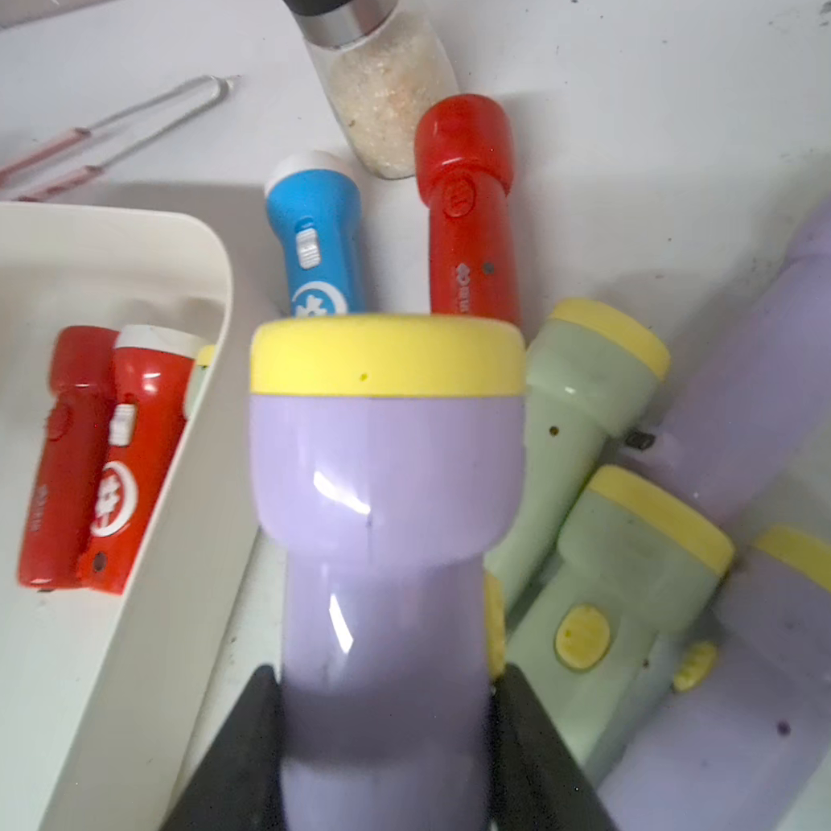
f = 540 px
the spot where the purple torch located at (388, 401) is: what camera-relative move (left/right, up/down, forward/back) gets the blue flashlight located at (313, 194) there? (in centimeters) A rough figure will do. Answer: Right by 3 centimetres, down by 9 centimetres and back by 18 centimetres
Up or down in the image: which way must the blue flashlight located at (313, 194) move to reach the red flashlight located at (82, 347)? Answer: Down
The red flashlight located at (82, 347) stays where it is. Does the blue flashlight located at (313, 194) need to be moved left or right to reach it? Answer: Left
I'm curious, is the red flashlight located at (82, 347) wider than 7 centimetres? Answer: No
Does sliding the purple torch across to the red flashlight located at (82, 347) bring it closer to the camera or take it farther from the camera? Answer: Farther
